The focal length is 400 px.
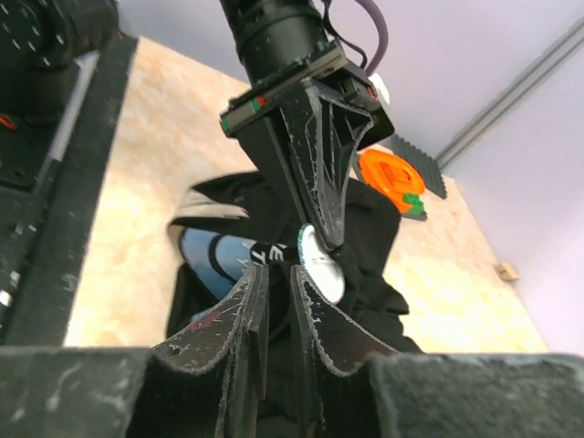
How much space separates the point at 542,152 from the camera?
748mm

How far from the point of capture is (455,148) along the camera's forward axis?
89.7 centimetres

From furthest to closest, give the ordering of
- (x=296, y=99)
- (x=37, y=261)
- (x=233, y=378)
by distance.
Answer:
(x=37, y=261) > (x=296, y=99) > (x=233, y=378)

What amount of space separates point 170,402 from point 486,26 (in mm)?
839

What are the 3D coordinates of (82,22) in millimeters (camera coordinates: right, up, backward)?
(-159, 149, -296)

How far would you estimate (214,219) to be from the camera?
0.399 meters

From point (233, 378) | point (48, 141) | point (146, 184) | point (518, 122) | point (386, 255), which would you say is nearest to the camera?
point (233, 378)

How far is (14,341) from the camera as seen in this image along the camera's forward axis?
0.851 ft

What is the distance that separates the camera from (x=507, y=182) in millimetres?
793

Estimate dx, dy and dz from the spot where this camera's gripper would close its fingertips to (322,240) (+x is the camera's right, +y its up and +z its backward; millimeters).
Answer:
(21, 10, -54)

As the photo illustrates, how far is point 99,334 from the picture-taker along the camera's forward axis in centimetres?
29.0

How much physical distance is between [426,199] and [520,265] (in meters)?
0.209

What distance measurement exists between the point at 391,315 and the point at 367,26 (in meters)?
0.527

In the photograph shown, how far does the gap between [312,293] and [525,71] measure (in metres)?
0.871

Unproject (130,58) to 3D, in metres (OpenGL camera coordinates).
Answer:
(-0.218, 0.216, -0.529)

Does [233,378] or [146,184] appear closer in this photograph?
[233,378]

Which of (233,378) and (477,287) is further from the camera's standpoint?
(477,287)

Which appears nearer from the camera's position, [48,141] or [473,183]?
[48,141]

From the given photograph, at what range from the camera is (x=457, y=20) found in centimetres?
68.8

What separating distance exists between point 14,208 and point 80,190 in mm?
61

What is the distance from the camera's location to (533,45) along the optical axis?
746 mm

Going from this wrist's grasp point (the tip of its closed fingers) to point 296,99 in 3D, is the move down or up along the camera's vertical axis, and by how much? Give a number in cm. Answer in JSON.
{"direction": "up", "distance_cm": 8.2}

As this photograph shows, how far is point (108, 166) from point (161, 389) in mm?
400

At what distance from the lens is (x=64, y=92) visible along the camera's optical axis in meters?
0.365

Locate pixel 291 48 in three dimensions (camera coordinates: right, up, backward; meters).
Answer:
(0.000, 0.098, -0.228)

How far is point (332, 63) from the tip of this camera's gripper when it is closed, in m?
0.115

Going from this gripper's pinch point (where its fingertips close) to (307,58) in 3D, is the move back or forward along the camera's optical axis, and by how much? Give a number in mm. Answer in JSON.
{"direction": "forward", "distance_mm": 56}
